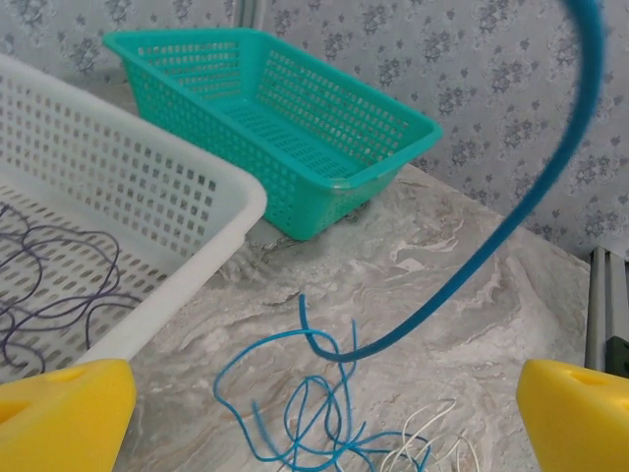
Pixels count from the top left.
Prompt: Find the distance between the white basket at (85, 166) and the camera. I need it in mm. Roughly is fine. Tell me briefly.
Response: The depth is 333 mm.

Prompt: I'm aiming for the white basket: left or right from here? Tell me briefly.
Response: Easy: left.

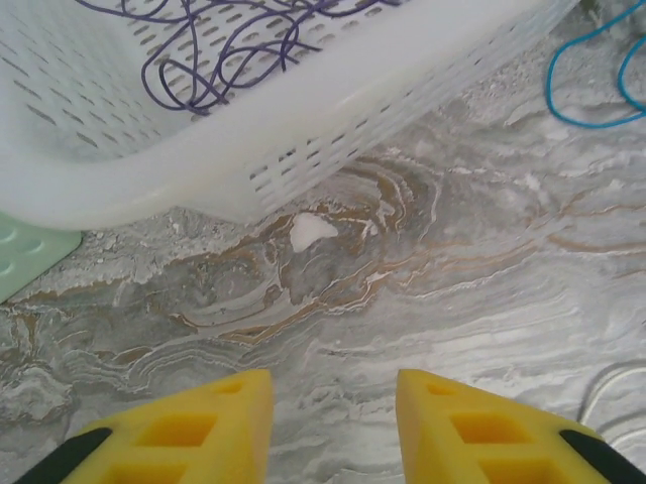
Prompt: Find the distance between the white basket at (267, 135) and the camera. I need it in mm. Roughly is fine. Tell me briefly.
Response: The depth is 77 mm.

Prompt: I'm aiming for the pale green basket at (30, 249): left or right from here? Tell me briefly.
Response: Easy: left.

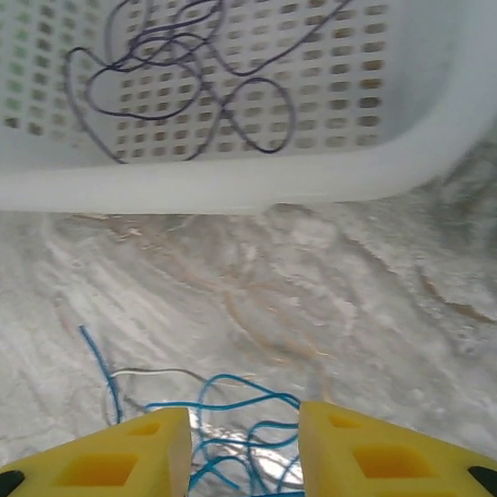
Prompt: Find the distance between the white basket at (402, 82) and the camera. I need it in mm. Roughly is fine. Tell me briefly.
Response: The depth is 204 mm.

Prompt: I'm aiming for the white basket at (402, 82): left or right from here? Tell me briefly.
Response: Easy: right.

